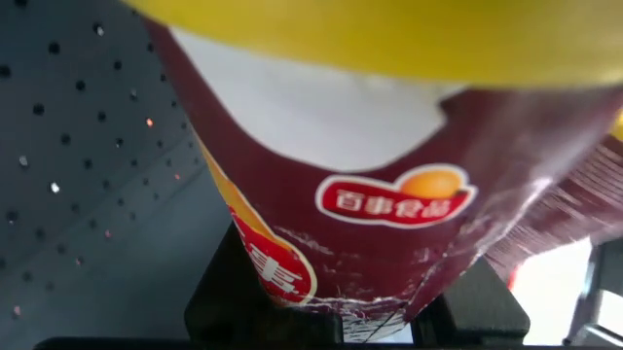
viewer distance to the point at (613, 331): 37.2 centimetres
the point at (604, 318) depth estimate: 38.2 centimetres
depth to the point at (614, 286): 40.9 centimetres
